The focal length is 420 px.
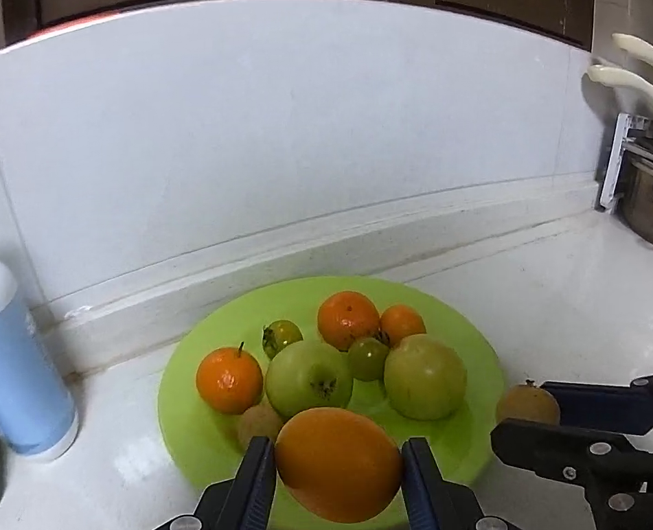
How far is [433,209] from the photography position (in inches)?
16.60

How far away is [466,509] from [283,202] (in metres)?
0.290

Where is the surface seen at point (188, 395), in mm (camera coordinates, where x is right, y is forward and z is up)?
(-87, 244, -79)

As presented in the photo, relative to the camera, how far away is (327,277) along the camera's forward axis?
0.354m

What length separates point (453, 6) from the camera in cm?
40.4

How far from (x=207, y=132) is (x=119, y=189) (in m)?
0.073

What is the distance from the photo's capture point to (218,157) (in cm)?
29.7

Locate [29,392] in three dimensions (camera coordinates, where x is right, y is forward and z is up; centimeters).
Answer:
(-17.4, 19.3, -6.5)

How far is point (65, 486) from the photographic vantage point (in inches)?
7.81

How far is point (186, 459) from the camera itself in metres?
0.200

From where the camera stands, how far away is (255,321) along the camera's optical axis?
0.316 meters

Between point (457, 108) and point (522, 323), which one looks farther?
point (457, 108)

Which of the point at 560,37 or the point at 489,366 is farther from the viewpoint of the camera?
the point at 560,37

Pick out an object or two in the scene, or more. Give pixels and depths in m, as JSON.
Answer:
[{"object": "big orange", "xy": [340, 464], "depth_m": 0.100}, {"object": "green plate", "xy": [453, 459], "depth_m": 0.202}]

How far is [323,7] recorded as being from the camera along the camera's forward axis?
11.05 inches

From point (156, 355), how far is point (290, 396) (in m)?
0.146

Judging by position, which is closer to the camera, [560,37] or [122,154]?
[122,154]

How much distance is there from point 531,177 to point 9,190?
1.784 ft
